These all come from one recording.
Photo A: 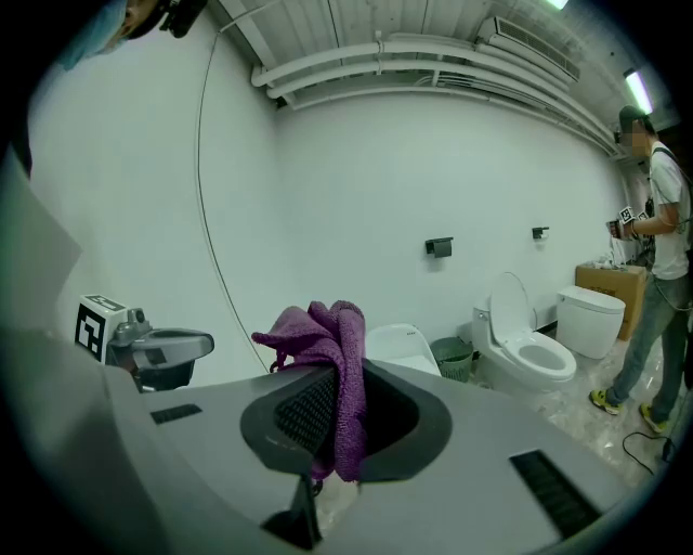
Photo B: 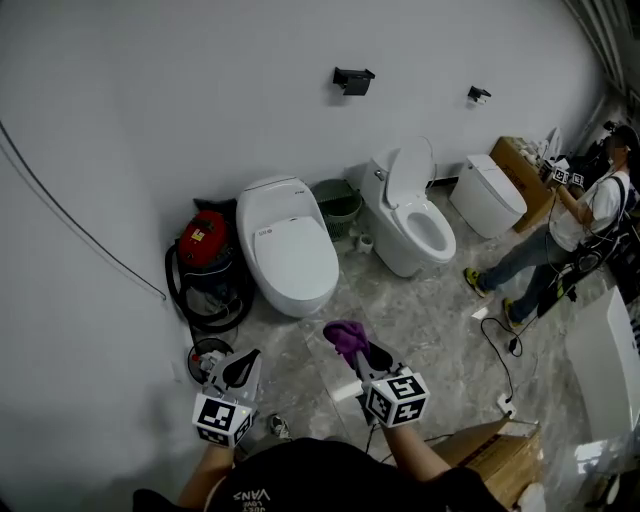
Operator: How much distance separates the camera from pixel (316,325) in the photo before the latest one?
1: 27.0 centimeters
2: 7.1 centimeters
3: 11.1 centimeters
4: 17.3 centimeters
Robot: 3
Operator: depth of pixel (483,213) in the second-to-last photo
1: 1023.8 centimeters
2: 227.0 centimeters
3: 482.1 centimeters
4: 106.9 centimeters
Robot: 4
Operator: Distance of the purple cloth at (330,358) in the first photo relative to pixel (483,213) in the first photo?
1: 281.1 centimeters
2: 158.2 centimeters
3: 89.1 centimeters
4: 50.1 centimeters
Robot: 2
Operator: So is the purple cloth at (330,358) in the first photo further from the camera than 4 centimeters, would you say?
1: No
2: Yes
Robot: 2
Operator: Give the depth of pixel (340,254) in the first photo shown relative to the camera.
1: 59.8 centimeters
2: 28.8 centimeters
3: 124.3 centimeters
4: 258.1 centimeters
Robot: 3
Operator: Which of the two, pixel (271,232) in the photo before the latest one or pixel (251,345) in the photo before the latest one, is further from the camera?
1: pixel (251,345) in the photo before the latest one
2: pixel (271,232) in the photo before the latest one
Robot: 2
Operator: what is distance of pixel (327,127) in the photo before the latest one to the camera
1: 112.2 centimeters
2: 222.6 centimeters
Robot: 1
